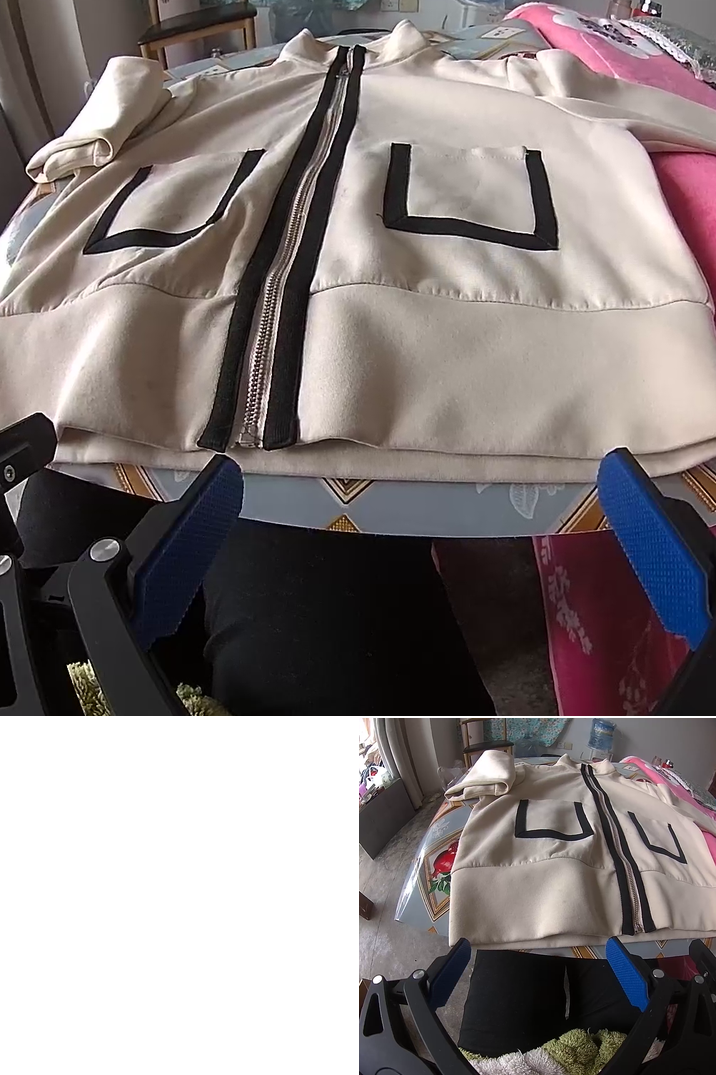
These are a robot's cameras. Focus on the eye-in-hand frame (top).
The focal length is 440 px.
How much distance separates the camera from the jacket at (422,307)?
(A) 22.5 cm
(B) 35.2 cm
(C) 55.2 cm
A
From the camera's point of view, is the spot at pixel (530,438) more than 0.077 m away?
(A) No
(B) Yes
B
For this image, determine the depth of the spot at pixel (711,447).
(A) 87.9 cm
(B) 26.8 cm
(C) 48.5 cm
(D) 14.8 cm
D
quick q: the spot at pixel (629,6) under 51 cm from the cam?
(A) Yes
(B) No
B
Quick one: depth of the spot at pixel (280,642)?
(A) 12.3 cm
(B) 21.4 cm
B
